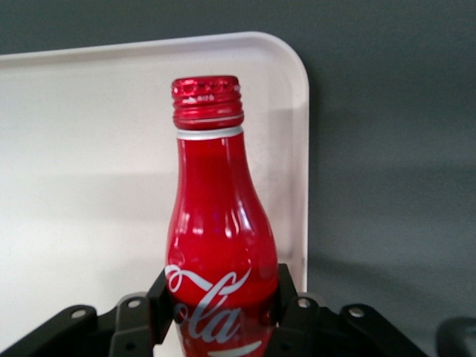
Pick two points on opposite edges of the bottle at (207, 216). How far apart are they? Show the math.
Physical size: about 3.6 cm
Edge pixels: (172, 216), (265, 216)
Size in pixels = 265 - 172 = 93 px
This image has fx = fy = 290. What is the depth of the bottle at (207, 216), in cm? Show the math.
Distance = focal length * physical size / size in pixels = 290 * 3.6 / 93 = 11.2 cm
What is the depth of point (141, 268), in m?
0.210
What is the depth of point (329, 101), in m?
0.177
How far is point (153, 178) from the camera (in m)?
0.202
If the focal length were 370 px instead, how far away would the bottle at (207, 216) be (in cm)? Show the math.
Distance = focal length * physical size / size in pixels = 370 * 3.6 / 93 = 14.3 cm
